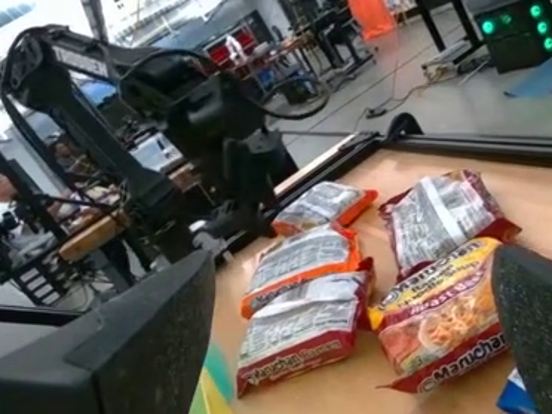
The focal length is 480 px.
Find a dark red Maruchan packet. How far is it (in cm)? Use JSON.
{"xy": [445, 211], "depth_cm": 44.2}
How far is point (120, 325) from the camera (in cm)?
6.9
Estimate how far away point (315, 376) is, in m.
0.40
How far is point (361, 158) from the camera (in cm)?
83.4
